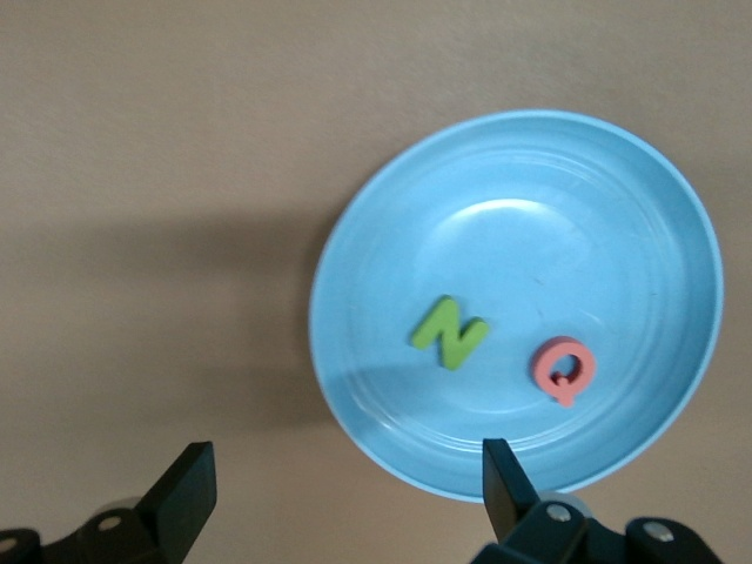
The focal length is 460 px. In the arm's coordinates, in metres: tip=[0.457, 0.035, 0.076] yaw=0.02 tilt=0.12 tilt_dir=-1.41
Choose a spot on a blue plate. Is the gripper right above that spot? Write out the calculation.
Blue plate: at (549, 220)
Going straight down, the gripper lands at: (353, 370)
Error right in the picture: about 0.098 m
Error up in the picture: about 0.073 m
Picture right, in the arm's axes = (cos(yaw), sin(yaw)) = (cos(0.02), sin(0.02)) = (1.000, 0.020)
Picture up, in the arm's axes = (-sin(yaw), cos(yaw)) = (-0.020, 1.000)
Move = error right * picture right + error up * picture up = 0.098 * (1.000, 0.020) + 0.073 * (-0.020, 1.000) = (0.097, 0.075) m
Target = tip + move = (0.457, 0.035) + (0.097, 0.075) = (0.554, 0.110) m
Distance to move = sqrt(0.097^2 + 0.075^2) = 0.123 m
Lined up (within 0.02 m)? 0.123 >= 0.02, so no
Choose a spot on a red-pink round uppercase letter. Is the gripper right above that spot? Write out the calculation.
Red-pink round uppercase letter: at (557, 384)
Going straight down, the gripper lands at: (353, 370)
Error right in the picture: about 0.109 m
Error up in the picture: about -0.014 m
Picture right, in the arm's axes = (cos(yaw), sin(yaw)) = (cos(0.02), sin(0.02)) = (1.000, 0.020)
Picture up, in the arm's axes = (-sin(yaw), cos(yaw)) = (-0.020, 1.000)
Move = error right * picture right + error up * picture up = 0.109 * (1.000, 0.020) + (-0.014) * (-0.020, 1.000) = (0.109, -0.012) m
Target = tip + move = (0.457, 0.035) + (0.109, -0.012) = (0.566, 0.023) m
Distance to move = sqrt(0.109^2 + (-0.012)^2) = 0.110 m
Lined up (within 0.02 m)? 0.110 >= 0.02, so no
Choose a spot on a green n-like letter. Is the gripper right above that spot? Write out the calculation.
Green n-like letter: at (440, 323)
Going straight down, the gripper lands at: (353, 370)
Error right in the picture: about 0.044 m
Error up in the picture: about 0.022 m
Picture right, in the arm's axes = (cos(yaw), sin(yaw)) = (cos(0.02), sin(0.02)) = (1.000, 0.020)
Picture up, in the arm's axes = (-sin(yaw), cos(yaw)) = (-0.020, 1.000)
Move = error right * picture right + error up * picture up = 0.044 * (1.000, 0.020) + 0.022 * (-0.020, 1.000) = (0.044, 0.023) m
Target = tip + move = (0.457, 0.035) + (0.044, 0.023) = (0.501, 0.058) m
Distance to move = sqrt(0.044^2 + 0.023^2) = 0.050 m
Lined up (within 0.02 m)? 0.050 >= 0.02, so no
